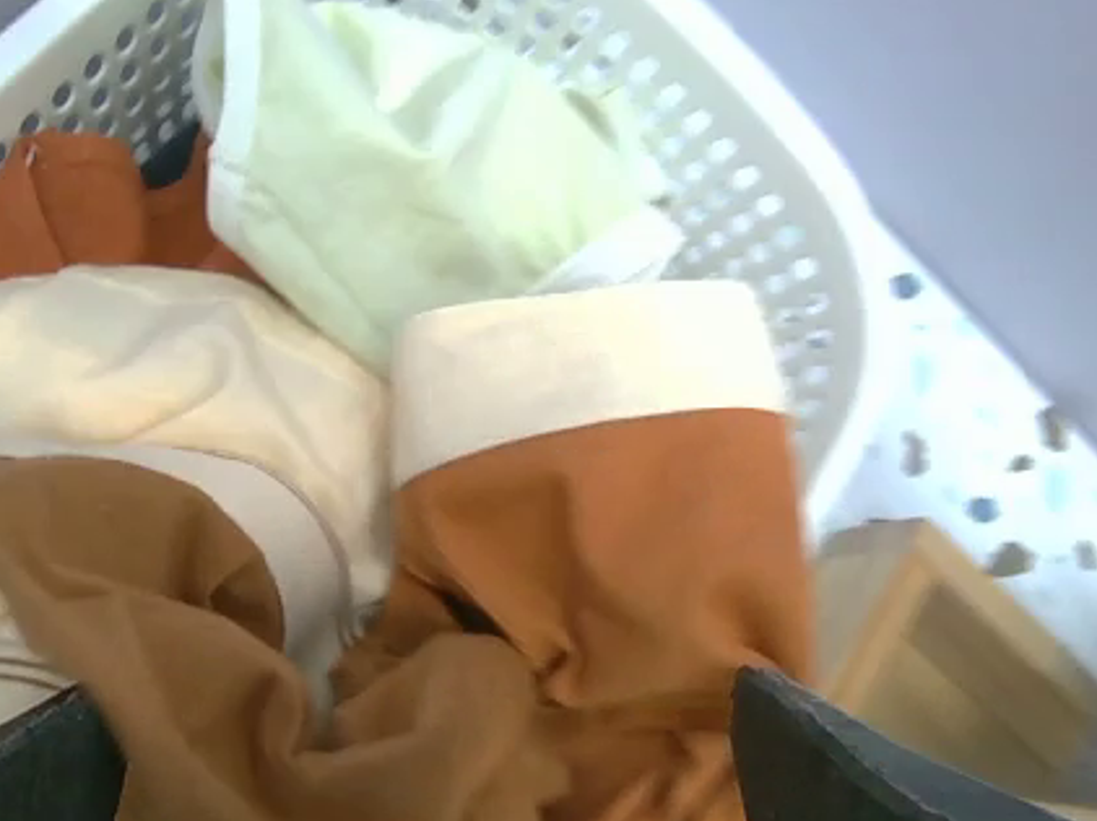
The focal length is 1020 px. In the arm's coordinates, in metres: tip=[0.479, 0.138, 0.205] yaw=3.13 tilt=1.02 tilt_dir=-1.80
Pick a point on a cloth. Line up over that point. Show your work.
Cloth: at (401, 167)
Going straight down, the gripper lands at: (325, 678)
Gap right in the image ≈ 0.016 m
Gap up in the image ≈ 0.123 m
Image right, in the arm's axes = (cos(yaw), sin(yaw)) = (cos(3.13), sin(3.13)) = (-1.000, 0.012)
Image up, in the arm's axes = (-sin(yaw), cos(yaw)) = (-0.012, -1.000)
Move = gap right · image right + gap up · image up = 0.016 · (-1.000, 0.012) + 0.123 · (-0.012, -1.000) = (-0.017, -0.123) m
Goal = tip + move = (0.479, 0.138) + (-0.017, -0.123) = (0.462, 0.015) m
Length of the move = √((-0.017)² + (-0.123)²) = 0.124 m
Lined up before the move (within 0.02 m)? 0.124 ≥ 0.02, so no
